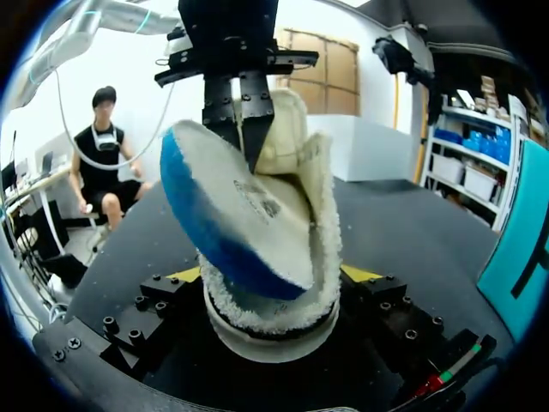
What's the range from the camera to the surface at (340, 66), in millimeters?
Looks like 1254 mm.
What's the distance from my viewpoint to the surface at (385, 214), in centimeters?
Approximately 23.3 cm.
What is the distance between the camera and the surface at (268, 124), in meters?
Its depth is about 0.111 m.
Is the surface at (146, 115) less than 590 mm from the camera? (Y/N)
N
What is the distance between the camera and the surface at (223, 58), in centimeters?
It's roughly 10.5 cm from the lens.
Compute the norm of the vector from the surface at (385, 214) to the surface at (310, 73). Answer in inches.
I get 58.9 in.
